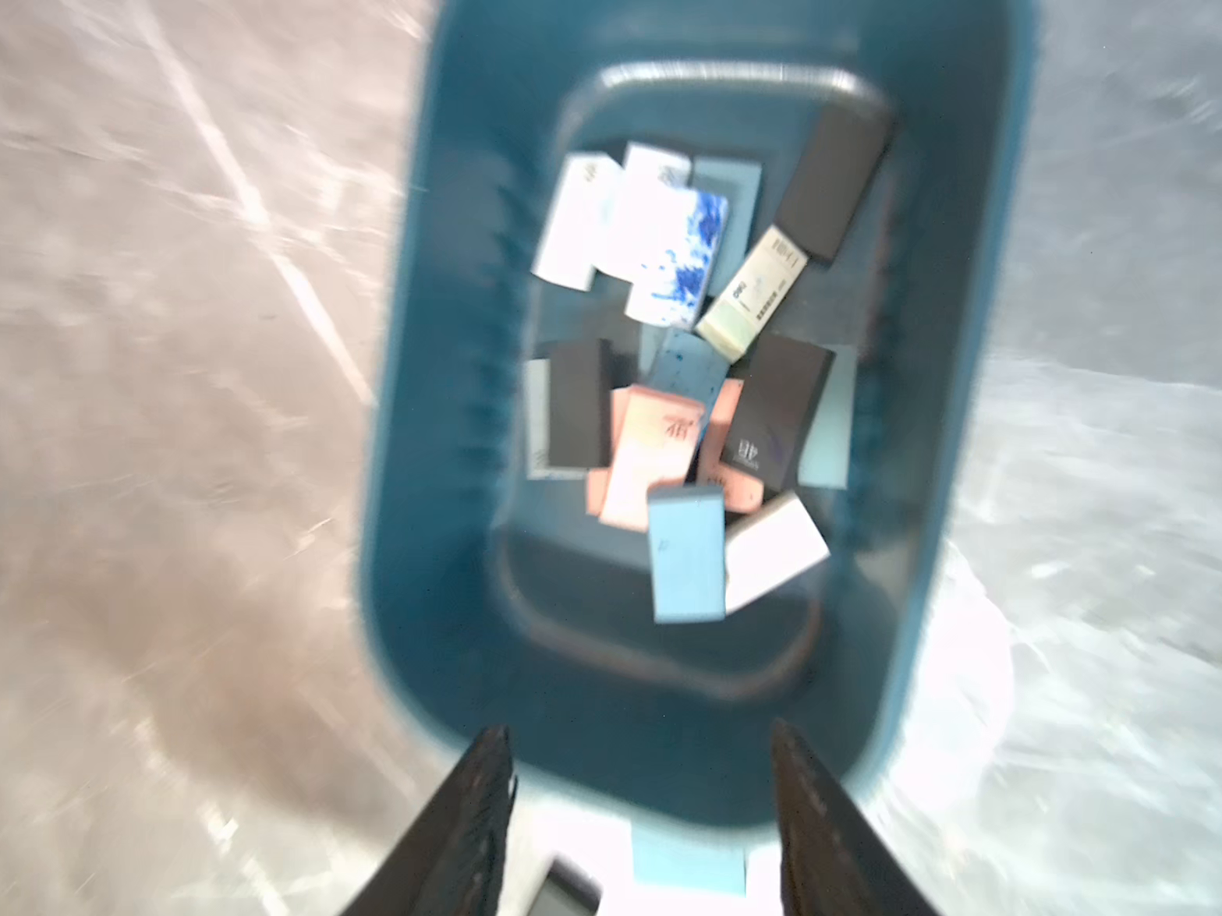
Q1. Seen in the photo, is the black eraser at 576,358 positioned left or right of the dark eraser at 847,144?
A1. Left.

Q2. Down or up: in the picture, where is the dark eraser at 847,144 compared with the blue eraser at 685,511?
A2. Up.

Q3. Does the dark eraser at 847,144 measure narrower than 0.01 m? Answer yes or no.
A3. No.

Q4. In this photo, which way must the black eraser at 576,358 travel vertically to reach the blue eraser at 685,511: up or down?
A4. Down.

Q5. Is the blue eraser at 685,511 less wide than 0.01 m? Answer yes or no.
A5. No.

